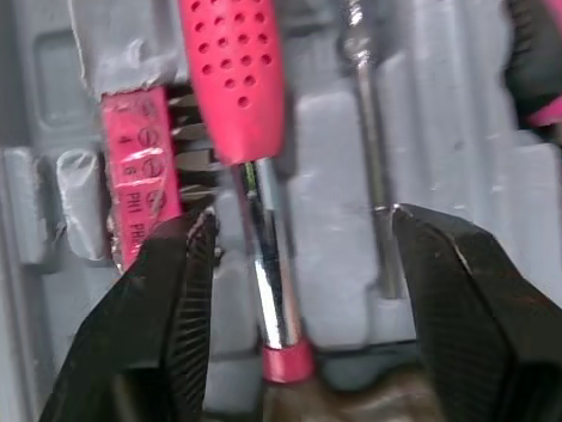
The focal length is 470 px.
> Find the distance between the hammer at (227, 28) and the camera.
4.2 inches
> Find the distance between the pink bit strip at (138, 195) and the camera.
4.5 inches
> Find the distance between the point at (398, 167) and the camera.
4.5 inches
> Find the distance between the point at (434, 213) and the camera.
4.3 inches
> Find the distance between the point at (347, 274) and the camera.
4.6 inches
